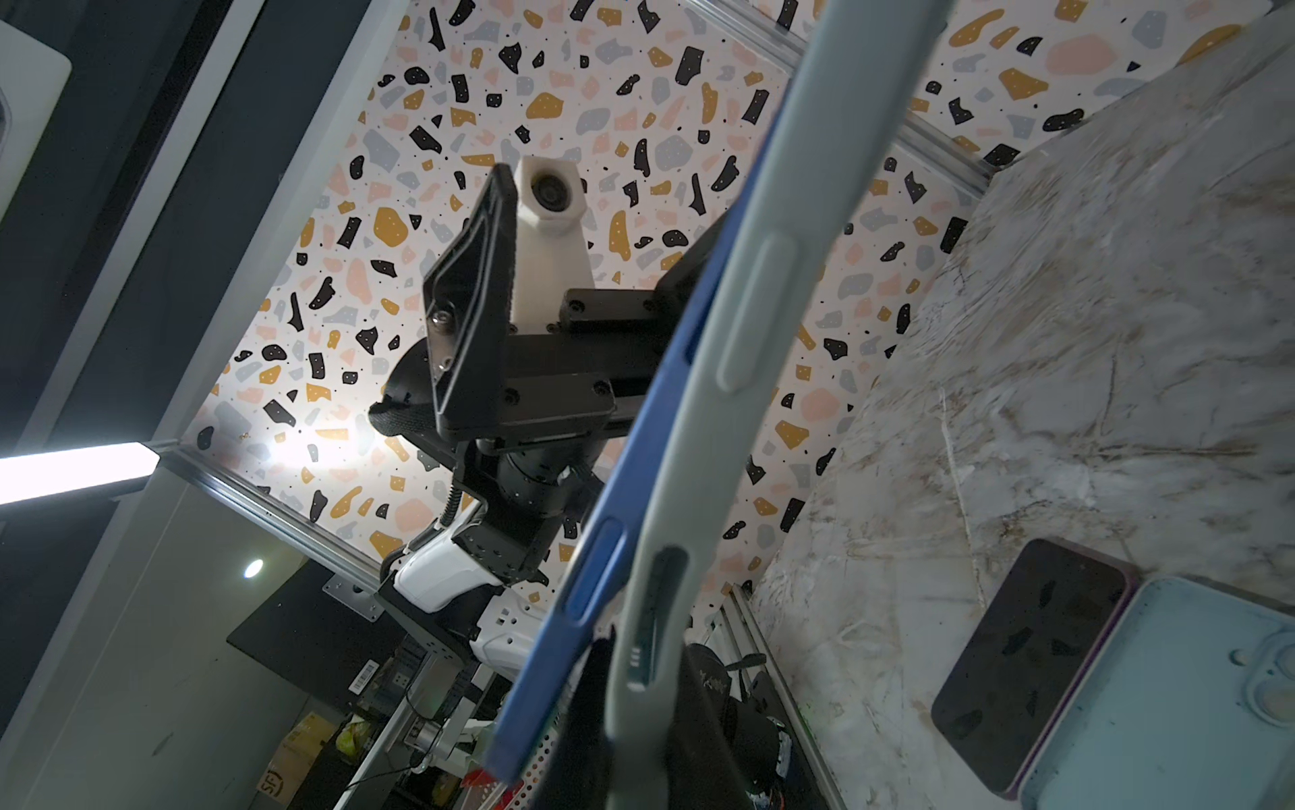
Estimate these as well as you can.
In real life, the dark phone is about 0.149 meters long.
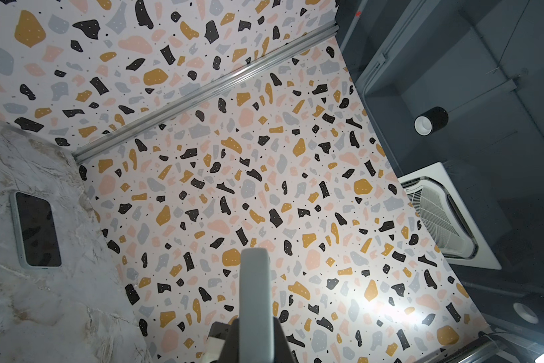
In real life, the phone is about 0.148 meters long.
